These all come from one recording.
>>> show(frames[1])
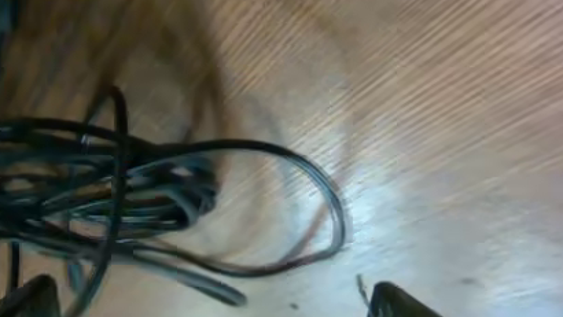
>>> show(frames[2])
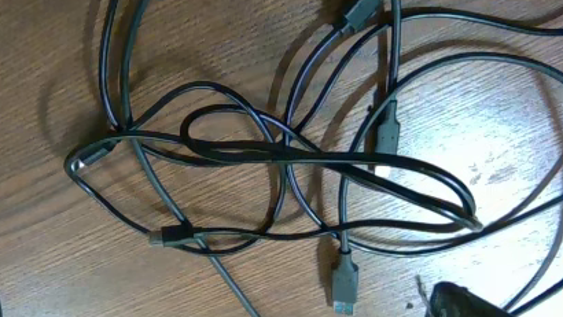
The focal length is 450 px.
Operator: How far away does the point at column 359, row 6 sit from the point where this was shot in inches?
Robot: 7.9 inches.
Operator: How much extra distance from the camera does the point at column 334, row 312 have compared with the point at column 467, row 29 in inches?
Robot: 2.1 inches.
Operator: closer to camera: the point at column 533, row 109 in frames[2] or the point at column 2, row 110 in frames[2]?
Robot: The point at column 2, row 110 in frames[2].
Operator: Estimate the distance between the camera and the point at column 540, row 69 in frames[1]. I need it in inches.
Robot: 4.8 inches.
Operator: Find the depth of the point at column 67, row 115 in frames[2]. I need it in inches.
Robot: 8.2 inches.
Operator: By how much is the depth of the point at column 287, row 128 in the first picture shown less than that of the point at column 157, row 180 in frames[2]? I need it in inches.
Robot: 2.8 inches.
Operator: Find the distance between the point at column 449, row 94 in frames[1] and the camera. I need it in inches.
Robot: 5.2 inches.
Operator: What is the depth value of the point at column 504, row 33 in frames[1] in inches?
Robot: 4.6 inches.
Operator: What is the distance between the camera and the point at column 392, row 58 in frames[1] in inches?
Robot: 5.0 inches.
